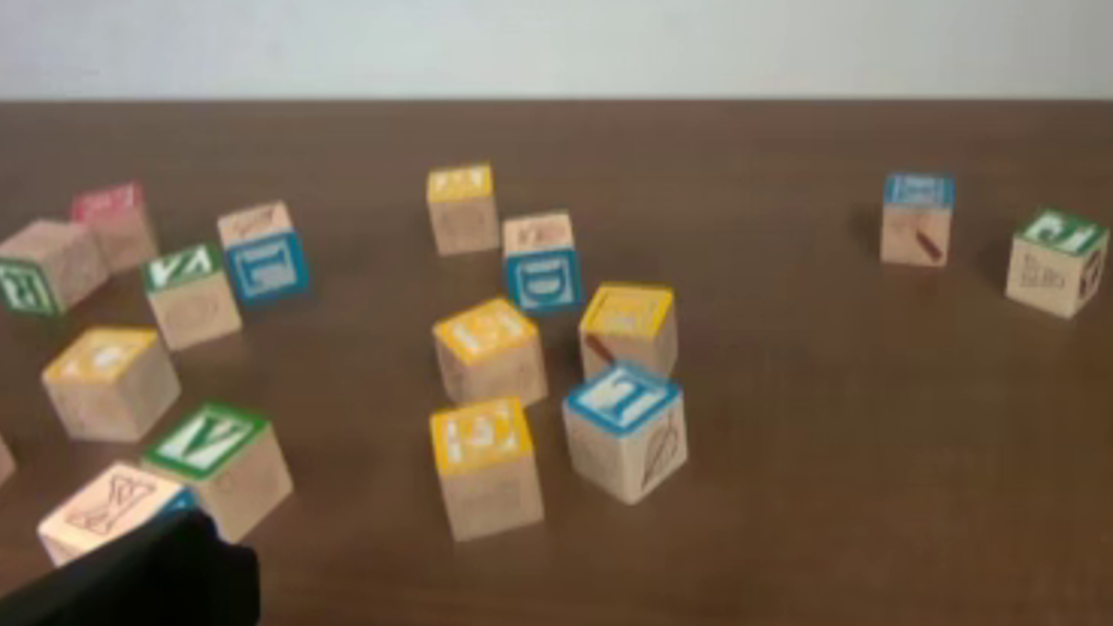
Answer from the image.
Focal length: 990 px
### Name the side of the cube at (x=624, y=409) where the blue block at (x=267, y=261) isn't, left or right.
Right

### Trimming a strip off just one side edge, which side, right or left, would you crop to cut out the blue block at (x=267, y=261) but keep the cube at (x=624, y=409)?
Left

